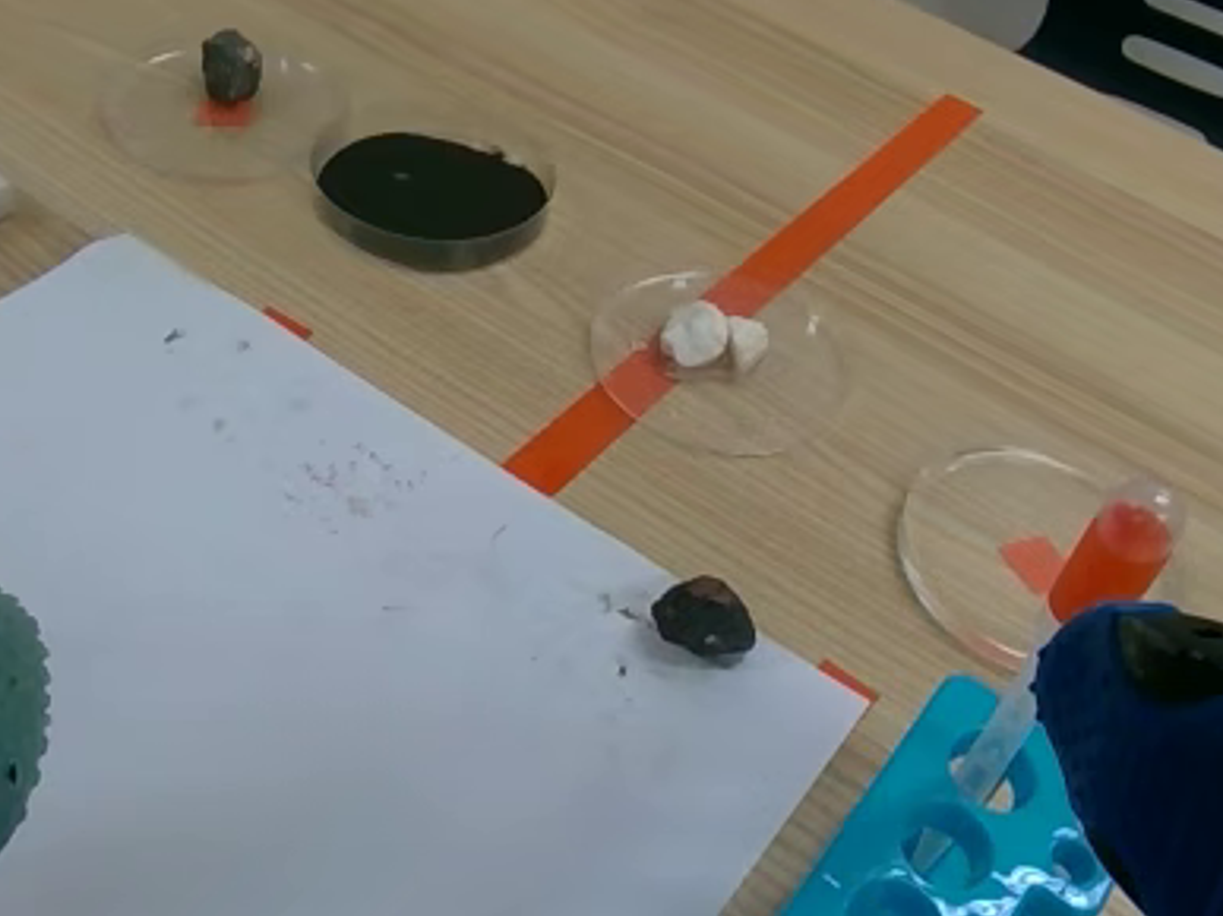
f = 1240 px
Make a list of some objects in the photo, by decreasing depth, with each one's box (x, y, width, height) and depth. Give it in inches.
- clear petri dish: [98, 32, 246, 151]; 18.3 in
- black rock: [202, 28, 60, 79]; 18.0 in
- petri dish with black powder: [313, 104, 243, 168]; 17.9 in
- clear petri dish: [591, 272, 259, 183]; 16.8 in
- white stone: [730, 316, 41, 60]; 16.5 in
- white stone: [657, 300, 73, 73]; 16.3 in
- clear petri dish: [897, 449, 291, 224]; 15.6 in
- black rock: [651, 575, 104, 88]; 13.3 in

